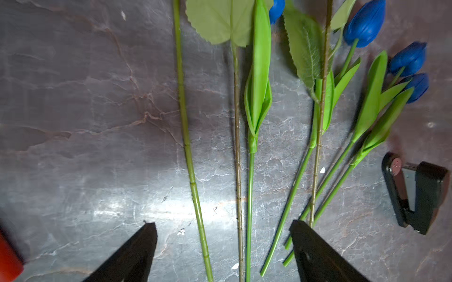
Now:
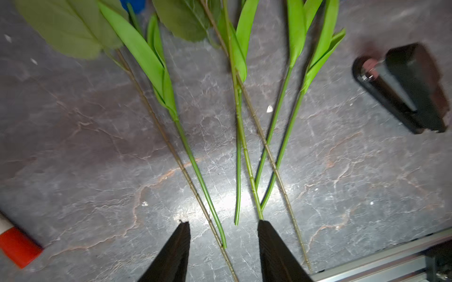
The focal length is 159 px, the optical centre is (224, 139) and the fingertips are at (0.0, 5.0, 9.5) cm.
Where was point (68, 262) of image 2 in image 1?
out of view
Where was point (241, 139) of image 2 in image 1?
[294, 190]
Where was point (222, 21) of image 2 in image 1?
[329, 78]
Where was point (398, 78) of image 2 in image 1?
[417, 185]
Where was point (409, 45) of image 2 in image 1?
[441, 167]
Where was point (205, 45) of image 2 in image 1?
[298, 89]
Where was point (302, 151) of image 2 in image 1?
[331, 217]
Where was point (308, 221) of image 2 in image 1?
out of view
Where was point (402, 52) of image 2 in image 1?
[435, 170]
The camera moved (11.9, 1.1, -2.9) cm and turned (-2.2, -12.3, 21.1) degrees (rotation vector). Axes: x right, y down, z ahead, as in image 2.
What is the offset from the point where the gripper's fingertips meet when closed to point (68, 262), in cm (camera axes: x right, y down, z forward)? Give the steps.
Same point in image 1: out of view, so can't triangulate
Estimated depth: about 18.0 cm
Right of the camera: about -17.8 cm
Down from the camera: about 13.1 cm
From the fingertips = (right, down, depth) - fingertips = (-17.8, 13.1, 18.0) - (0.0, 5.0, 9.5) = (-17.8, 8.1, 8.5) cm
Is that point where the fingertips would close? no
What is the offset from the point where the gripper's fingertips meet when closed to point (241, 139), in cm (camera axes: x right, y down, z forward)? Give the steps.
Same point in image 1: (294, 190)
Lens distortion: small
Without the rotation = (294, 190) rotated by (2.2, 12.3, -21.1) degrees = (354, 151)
Disparity in x = 354 - 241 = 113 px
Pixels from centre = 354 - 224 = 130 px
Depth = (focal length * move right - pixels from centre * move ahead) / disparity = (159 * 11.9 - 130 * (-2.9)) / 113 = (1892.1 - (-377)) / 113 = 2269.1 / 113 = 20.1 cm
Right of the camera = (x - centre x) * depth / focal length = (241 - 224) * 20.1 / 159 = 2.1 cm
Down from the camera = (y - centre y) * depth / focal length = (139 - 139) * 20.1 / 159 = 0.0 cm
From the fingertips = (right, down, depth) - fingertips = (2.1, 0.0, 20.1) - (0.0, 5.0, 9.5) = (2.1, -5.0, 10.6) cm
Is that point where the fingertips would close? no
